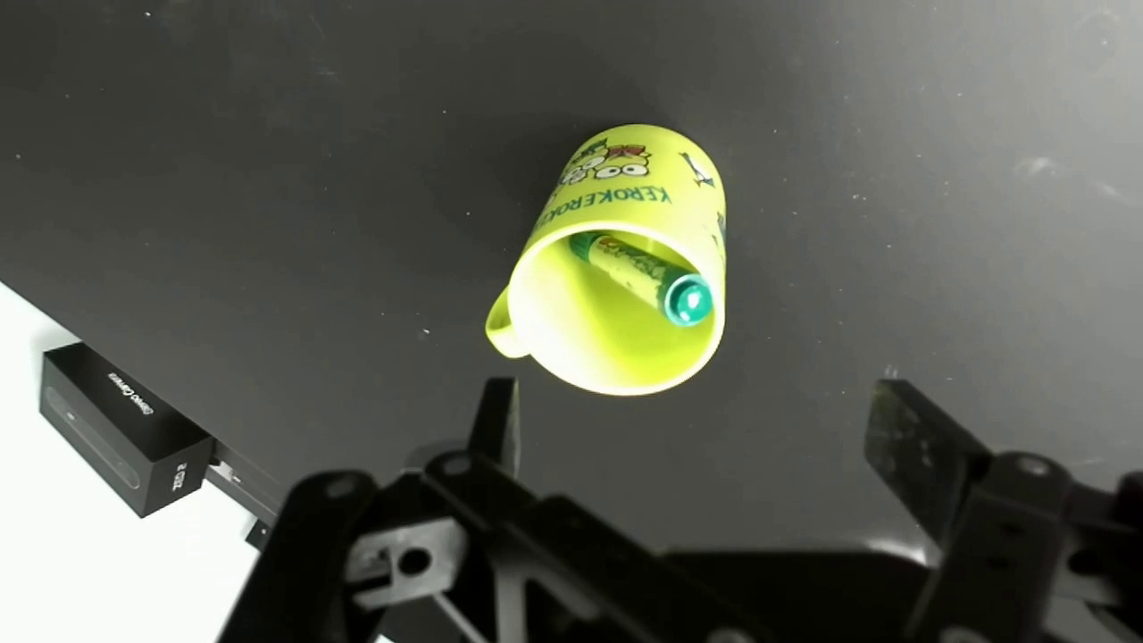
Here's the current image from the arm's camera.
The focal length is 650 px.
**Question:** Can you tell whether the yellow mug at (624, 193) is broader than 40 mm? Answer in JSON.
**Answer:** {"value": true}

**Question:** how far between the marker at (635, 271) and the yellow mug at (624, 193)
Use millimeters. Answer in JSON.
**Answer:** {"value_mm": 32}

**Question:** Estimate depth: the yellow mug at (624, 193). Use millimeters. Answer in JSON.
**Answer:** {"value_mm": 254}

